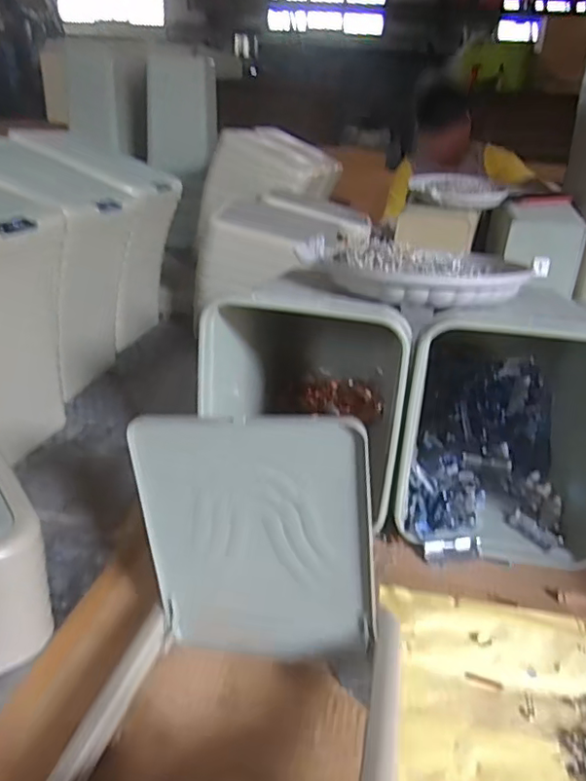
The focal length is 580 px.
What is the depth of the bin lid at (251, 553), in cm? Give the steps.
Edge pixels: (147, 537), (372, 537)
Physical size ≈ 17.3 cm
Size in pixels = 372 − 147 = 225 px
Depth = focal length × physical size / size in pixels = 580 × 17.3 / 225 = 44.6 cm
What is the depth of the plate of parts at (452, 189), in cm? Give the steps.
Edge pixels: (408, 186), (508, 196)
Physical size ≈ 25.1 cm
Size in pixels = √((508 − 408)² + (196 − 186)²) = 100 px
Depth = focal length × physical size / size in pixels = 580 × 25.1 / 100 = 145.6 cm
